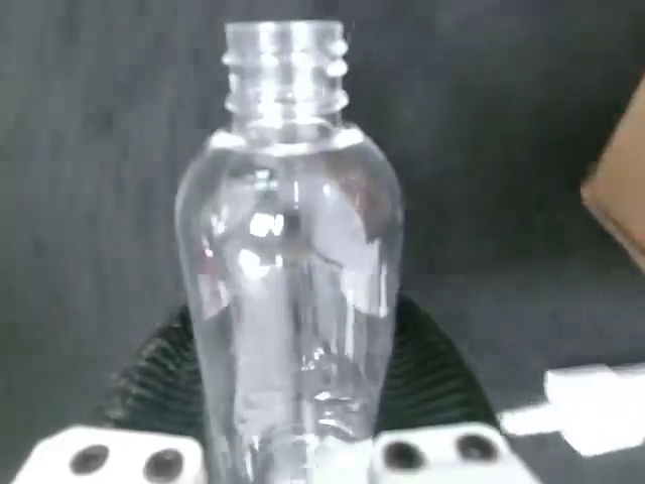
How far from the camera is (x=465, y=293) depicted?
12.3cm

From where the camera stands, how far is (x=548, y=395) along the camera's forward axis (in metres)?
0.15

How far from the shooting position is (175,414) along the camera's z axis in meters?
0.09

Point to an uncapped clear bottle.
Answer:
[288, 232]

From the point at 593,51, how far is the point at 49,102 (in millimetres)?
113

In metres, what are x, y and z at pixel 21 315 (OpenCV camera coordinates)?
(-0.087, 0.020, 0.128)

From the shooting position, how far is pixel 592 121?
3.95 inches

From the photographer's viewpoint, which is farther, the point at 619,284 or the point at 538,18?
the point at 619,284

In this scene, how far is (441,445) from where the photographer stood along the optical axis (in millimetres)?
79

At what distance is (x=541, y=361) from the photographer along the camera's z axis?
136 millimetres

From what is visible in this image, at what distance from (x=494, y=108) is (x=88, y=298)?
0.374 ft

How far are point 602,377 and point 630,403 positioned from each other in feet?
0.06

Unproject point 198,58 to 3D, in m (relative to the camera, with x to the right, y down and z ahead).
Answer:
(-0.026, -0.037, 0.091)

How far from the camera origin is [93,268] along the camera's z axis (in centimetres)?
12.0

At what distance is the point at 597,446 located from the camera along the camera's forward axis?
16.1cm

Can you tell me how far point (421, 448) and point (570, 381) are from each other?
8.7 centimetres

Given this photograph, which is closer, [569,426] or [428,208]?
[428,208]

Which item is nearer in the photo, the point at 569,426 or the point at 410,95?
the point at 410,95
